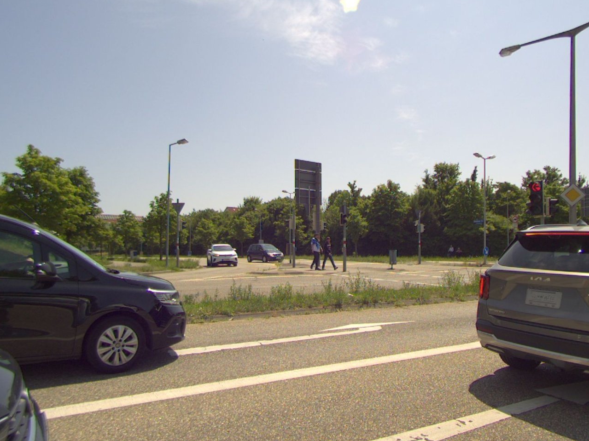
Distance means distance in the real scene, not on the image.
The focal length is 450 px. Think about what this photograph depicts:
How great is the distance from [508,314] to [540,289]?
1.38ft

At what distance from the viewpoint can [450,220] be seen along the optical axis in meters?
58.4

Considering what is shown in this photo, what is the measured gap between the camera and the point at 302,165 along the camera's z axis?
29.8 meters

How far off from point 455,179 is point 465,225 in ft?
19.1

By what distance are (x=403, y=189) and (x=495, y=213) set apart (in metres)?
13.8

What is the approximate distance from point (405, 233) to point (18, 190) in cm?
4610

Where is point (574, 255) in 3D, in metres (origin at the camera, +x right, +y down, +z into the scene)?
(2.56, 0.31, 4.13)

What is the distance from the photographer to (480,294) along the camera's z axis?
16.1 ft

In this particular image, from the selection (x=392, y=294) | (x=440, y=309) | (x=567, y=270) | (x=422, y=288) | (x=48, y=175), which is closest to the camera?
(x=567, y=270)

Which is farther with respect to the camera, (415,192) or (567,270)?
(415,192)

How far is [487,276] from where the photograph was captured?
4893mm

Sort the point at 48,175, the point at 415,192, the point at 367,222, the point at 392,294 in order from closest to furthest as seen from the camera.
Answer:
1. the point at 392,294
2. the point at 48,175
3. the point at 367,222
4. the point at 415,192

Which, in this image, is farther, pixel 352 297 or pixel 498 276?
pixel 352 297

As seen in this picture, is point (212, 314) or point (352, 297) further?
point (352, 297)

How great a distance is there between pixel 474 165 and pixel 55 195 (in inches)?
2278

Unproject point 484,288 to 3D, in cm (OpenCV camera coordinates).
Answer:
(206, 71, 489)

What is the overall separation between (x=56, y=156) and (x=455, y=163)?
183ft

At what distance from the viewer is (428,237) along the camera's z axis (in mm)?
59279

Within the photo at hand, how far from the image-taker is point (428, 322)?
820cm

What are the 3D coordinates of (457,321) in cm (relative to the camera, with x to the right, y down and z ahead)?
(306, 182, 845)

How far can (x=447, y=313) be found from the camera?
9.04m

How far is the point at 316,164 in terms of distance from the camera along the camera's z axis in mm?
30245

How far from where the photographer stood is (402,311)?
9492 mm
